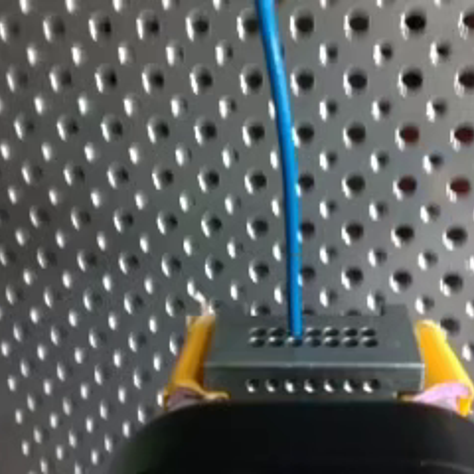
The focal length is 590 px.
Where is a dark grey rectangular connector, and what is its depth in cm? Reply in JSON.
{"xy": [352, 360], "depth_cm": 10.8}
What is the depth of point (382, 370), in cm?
10.7
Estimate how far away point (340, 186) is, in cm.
23.6
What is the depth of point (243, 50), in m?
0.226
